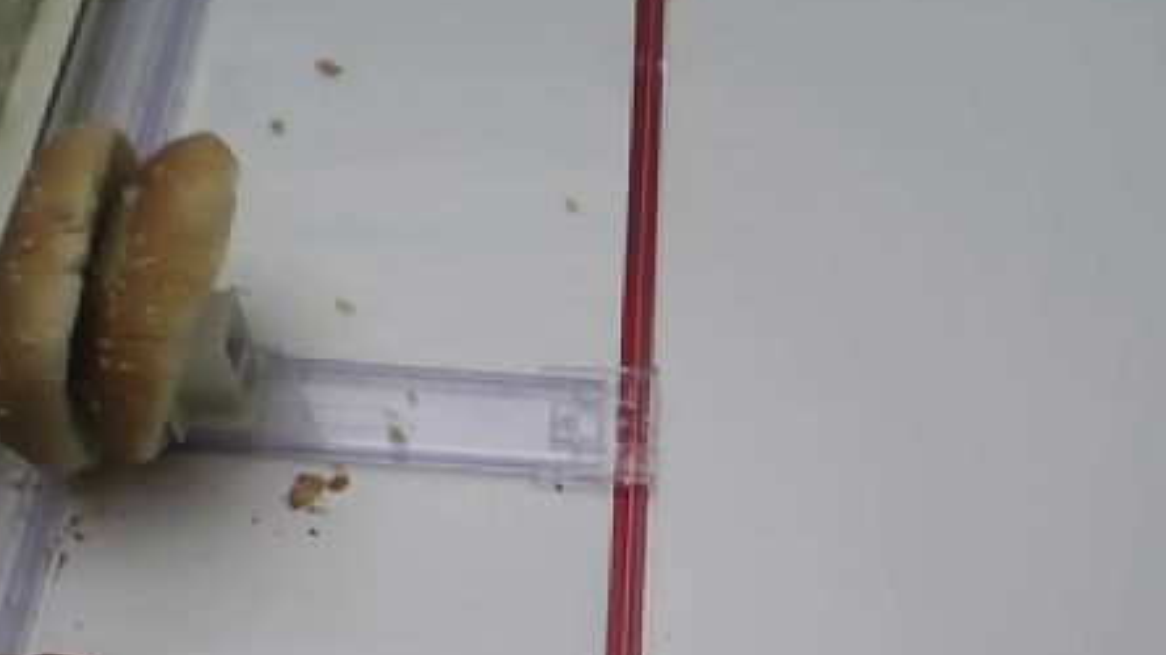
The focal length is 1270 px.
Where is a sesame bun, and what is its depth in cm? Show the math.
Pixel: (79, 174)
Opposite edges: (26, 457), (73, 127)
Span in the image = sqrt((73 - 26)^2 + (457 - 127)^2) = 333 px
Physical span ≈ 8.2 cm
Distance from the camera = focal length * physical span / span in the image = 1270 * 8.2 / 333 = 31.3 cm
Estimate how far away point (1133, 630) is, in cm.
36.9
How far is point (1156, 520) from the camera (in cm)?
38.6
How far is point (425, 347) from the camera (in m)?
0.397
